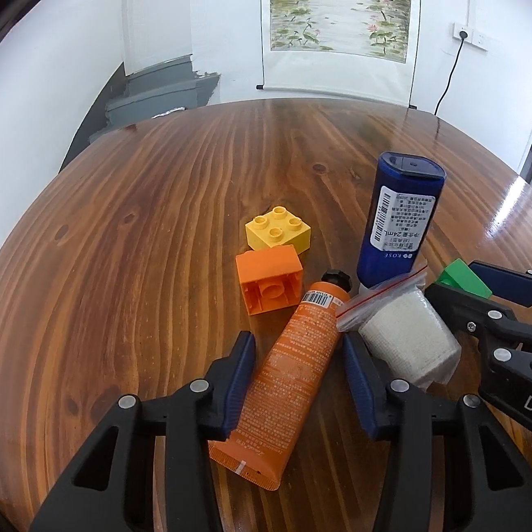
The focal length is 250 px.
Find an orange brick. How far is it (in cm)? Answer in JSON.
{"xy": [270, 274], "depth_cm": 12.3}
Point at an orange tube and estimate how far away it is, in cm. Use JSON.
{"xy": [283, 388], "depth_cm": 9.5}
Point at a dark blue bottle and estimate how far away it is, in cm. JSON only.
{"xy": [408, 185], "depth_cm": 8.6}
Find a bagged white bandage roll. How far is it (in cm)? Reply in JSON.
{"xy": [406, 333], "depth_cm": 9.9}
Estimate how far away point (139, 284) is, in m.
0.152
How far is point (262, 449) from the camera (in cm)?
7.7
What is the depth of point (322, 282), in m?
0.129
